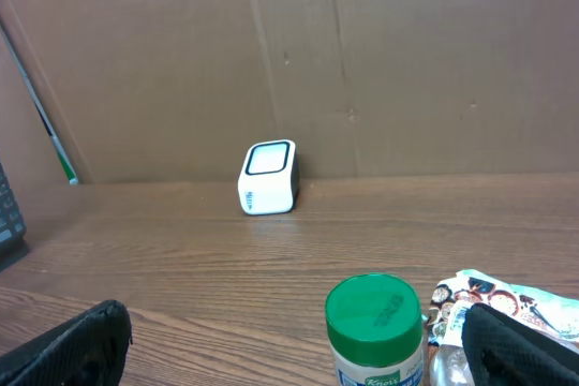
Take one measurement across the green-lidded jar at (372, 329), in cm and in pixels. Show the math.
Real size ≈ 6.2 cm
Edges: (327, 331), (423, 328)
Apparent size = √((423 − 327)² + (331 − 328)²) = 96 px
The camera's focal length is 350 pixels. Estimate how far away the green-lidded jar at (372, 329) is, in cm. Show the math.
Distance from the camera = focal length × real size ÷ apparent size = 350 × 6.2 ÷ 96 = 22.6 cm
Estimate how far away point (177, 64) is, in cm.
69.0
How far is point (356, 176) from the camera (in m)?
0.644
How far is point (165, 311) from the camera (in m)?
0.400
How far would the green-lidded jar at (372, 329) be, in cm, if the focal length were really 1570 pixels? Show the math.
Distance from the camera = focal length × real size ÷ apparent size = 1570 × 6.2 ÷ 96 = 101.4 cm
